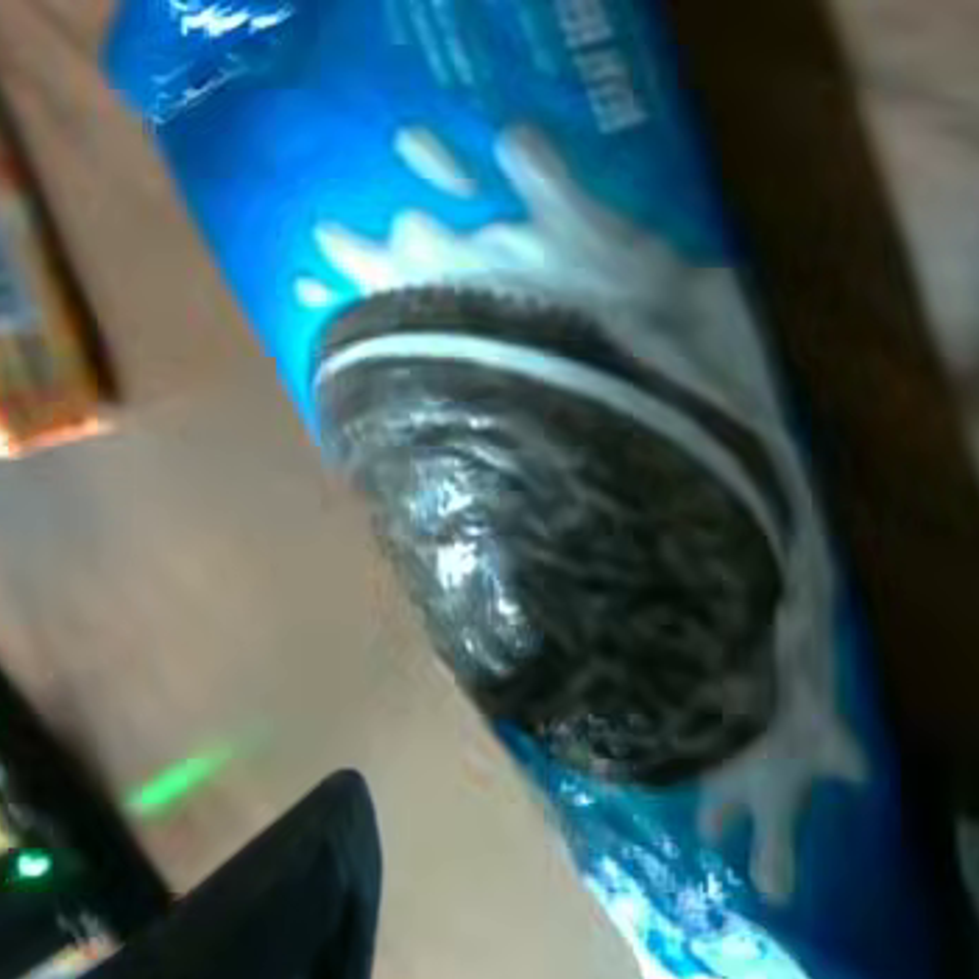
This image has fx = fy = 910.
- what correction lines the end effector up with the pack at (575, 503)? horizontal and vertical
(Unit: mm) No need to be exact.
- Left 4 mm, up 42 mm
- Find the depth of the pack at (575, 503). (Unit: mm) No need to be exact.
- 70 mm
